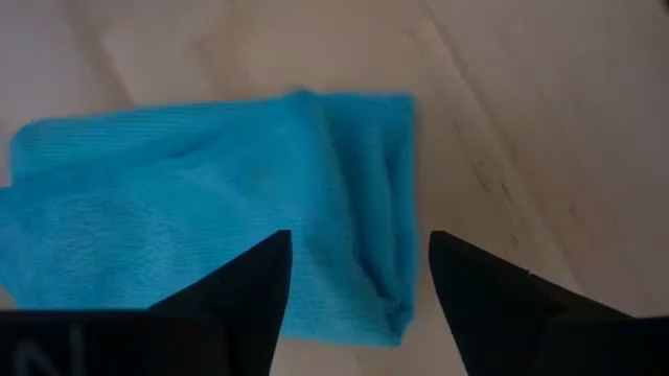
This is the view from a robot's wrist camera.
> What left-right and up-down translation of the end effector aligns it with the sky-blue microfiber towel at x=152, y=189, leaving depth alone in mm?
left by 95, then up by 4
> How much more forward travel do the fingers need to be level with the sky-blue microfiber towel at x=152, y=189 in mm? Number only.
48
